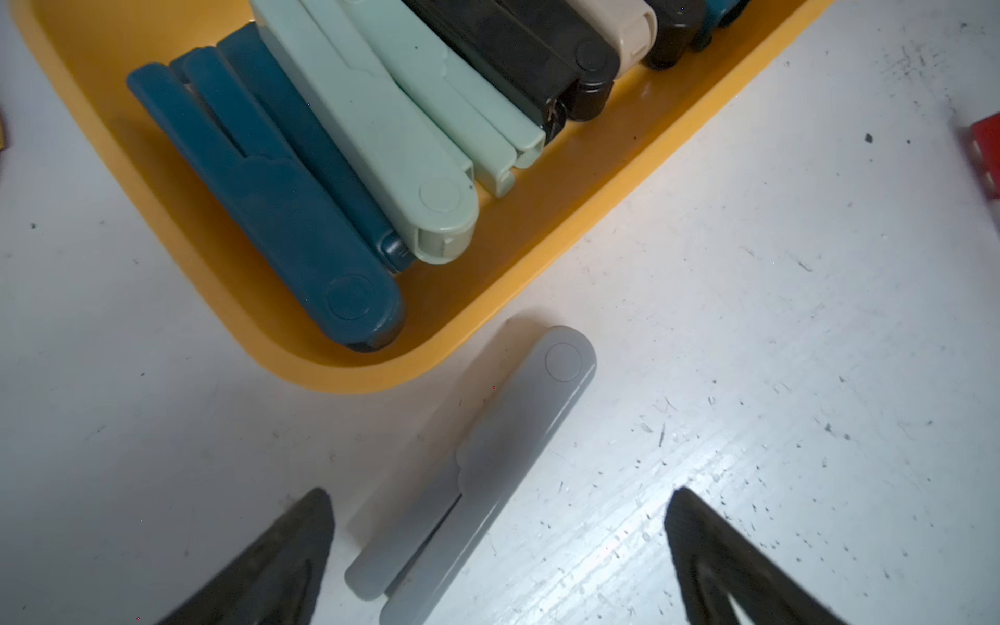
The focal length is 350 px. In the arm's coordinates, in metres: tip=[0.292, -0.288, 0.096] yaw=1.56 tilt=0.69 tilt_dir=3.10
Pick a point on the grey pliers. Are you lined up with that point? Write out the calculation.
Grey pliers: pixel (487, 459)
Spot straight below the gripper: (495, 461)
Offset right in the image ≈ -0.003 m
Offset up in the image ≈ 0.001 m
Image right, in the arm's axes = (cos(yaw), sin(yaw)) = (cos(1.56), sin(1.56)) = (0.011, 1.000)
Image up, in the arm's axes = (-sin(yaw), cos(yaw)) = (-1.000, 0.011)
Move = offset right * image right + offset up * image up = -0.003 * (0.011, 1.000) + 0.001 * (-1.000, 0.011) = (-0.001, -0.003) m
Target = tip + move = (0.292, -0.288) + (-0.001, -0.003) = (0.291, -0.291) m
Distance to move = sqrt((-0.001)^2 + (-0.003)^2) = 0.003 m
Lined up (within 0.02 m)? 0.003 < 0.02, so yes
